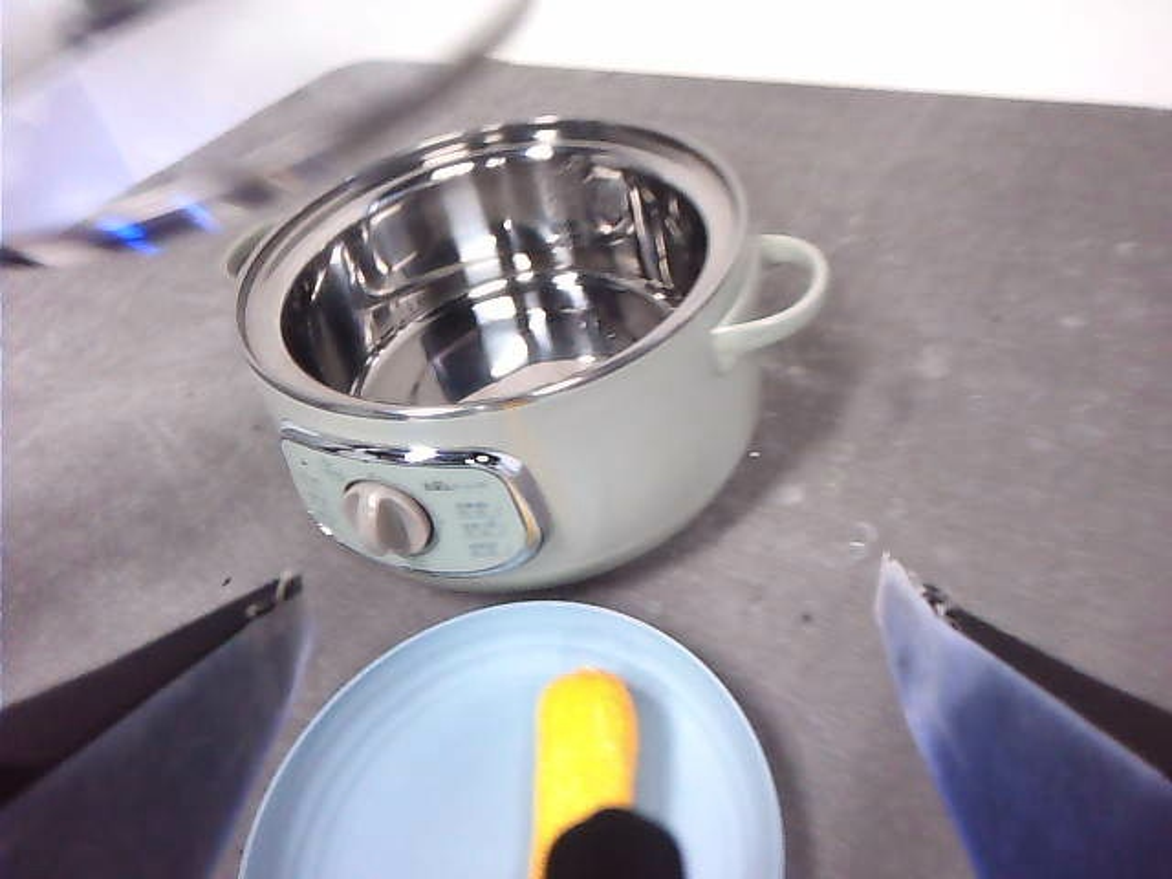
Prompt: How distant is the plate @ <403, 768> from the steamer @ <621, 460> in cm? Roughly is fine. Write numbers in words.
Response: Sixteen centimetres

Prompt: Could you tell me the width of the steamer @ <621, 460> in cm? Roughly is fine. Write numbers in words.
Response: Twenty-four centimetres

